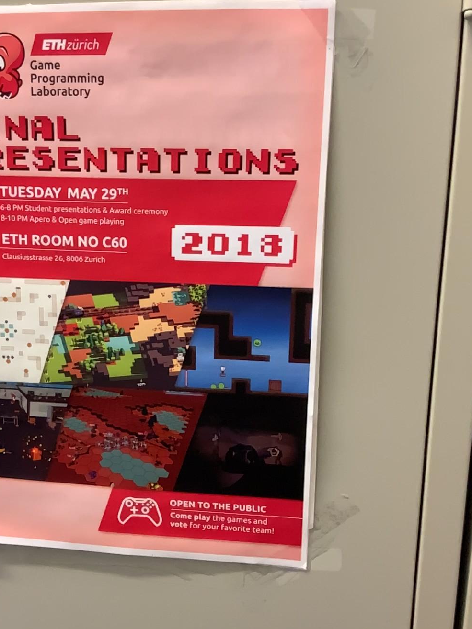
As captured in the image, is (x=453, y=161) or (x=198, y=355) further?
(x=198, y=355)

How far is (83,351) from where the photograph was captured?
0.59 meters

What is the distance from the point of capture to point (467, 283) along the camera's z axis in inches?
22.0

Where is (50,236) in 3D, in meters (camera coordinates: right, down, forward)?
(-0.14, -0.06, 0.58)

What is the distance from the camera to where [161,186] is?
561 mm

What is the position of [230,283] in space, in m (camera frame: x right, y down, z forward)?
(0.00, -0.02, 0.57)

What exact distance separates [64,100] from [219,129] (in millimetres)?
115

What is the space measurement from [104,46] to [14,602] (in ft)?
1.52

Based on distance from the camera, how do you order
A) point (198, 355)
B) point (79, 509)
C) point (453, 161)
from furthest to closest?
point (79, 509) → point (198, 355) → point (453, 161)

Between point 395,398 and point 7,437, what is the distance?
0.31 m

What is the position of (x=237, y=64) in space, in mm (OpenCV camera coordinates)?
(1, -174, 542)

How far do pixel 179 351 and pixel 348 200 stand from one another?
6.5 inches

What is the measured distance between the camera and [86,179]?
57cm

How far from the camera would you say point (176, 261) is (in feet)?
1.87

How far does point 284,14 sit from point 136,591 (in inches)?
18.2

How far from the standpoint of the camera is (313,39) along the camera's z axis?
21.1 inches

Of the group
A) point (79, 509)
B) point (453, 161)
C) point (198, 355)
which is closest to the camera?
point (453, 161)

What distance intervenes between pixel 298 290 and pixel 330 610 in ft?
0.86

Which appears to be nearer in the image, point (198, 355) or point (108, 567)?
point (198, 355)

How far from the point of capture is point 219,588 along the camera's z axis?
2.05 ft

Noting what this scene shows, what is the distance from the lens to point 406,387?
58 cm

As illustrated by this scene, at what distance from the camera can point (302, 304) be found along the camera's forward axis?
57 cm

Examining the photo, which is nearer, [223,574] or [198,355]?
[198,355]
